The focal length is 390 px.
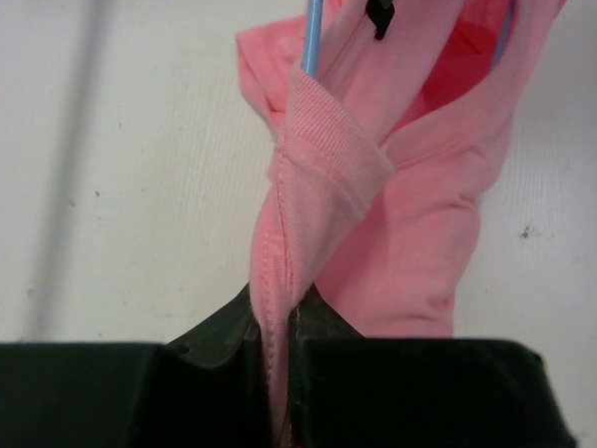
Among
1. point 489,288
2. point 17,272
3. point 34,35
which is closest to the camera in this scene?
point 489,288

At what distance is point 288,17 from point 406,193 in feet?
0.888

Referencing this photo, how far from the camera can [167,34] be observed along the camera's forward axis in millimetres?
390

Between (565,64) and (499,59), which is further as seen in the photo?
(565,64)

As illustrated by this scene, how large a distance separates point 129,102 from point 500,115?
331 mm

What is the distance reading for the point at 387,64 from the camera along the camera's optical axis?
0.532 feet

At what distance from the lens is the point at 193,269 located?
1.096 ft

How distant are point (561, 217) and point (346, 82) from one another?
23.5cm

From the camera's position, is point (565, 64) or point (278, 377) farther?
point (565, 64)

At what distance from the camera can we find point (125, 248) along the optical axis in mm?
349

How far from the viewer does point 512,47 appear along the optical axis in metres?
0.188

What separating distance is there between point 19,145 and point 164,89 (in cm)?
16.1

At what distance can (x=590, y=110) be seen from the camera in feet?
1.009

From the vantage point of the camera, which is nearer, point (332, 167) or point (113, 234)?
point (332, 167)

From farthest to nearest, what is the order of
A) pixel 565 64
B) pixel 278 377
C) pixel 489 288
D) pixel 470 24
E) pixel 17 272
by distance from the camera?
1. pixel 17 272
2. pixel 565 64
3. pixel 489 288
4. pixel 470 24
5. pixel 278 377

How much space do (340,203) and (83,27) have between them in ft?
1.406

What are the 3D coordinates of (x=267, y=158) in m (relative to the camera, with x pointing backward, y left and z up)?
(-0.344, 0.027, 0.057)

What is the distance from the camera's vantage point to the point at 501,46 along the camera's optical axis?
7.53 inches

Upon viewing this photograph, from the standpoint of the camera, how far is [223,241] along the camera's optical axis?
0.335 m

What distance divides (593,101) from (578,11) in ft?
0.264

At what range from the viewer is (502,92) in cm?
18.4

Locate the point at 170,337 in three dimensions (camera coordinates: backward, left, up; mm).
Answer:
(-325, 107, -95)

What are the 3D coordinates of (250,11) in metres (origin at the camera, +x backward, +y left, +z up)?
(-0.379, 0.046, 0.204)
